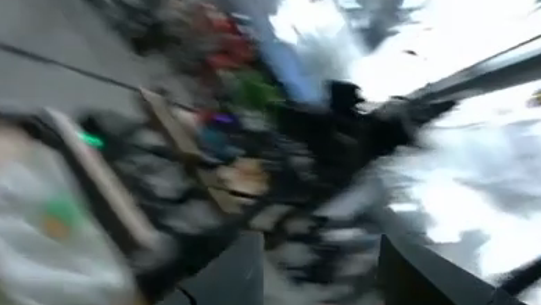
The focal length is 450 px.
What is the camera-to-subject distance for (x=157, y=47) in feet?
17.264

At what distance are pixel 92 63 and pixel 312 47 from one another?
2.202 meters

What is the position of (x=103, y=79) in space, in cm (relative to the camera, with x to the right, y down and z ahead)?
(-160.0, -69.3, 441.1)

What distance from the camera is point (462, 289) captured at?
7.2 centimetres

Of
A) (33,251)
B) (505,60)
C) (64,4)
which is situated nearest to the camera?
(33,251)

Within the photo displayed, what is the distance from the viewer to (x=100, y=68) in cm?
445.9

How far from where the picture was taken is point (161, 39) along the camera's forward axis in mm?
5249

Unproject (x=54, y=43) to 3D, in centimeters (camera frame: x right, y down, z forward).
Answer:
(-182.5, -91.8, 391.9)

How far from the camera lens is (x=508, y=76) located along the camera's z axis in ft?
10.648

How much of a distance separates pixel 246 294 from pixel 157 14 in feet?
18.307

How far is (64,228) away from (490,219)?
393.4 centimetres

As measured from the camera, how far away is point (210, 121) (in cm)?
233.1

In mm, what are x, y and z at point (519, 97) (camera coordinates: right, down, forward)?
(1918, -422, 3395)

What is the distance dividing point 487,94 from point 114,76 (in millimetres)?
3454

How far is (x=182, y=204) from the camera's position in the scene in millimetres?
3207

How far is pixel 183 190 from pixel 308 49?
236.2 centimetres

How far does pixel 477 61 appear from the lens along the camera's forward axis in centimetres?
354.2

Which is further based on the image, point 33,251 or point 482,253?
point 482,253

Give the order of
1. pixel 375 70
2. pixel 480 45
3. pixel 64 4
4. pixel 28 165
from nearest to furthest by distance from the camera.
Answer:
pixel 28 165, pixel 480 45, pixel 375 70, pixel 64 4

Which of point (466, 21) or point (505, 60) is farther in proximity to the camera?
point (466, 21)

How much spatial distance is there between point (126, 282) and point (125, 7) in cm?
522.9

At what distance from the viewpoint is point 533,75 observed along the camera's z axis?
3040mm

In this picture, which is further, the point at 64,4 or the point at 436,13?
the point at 64,4
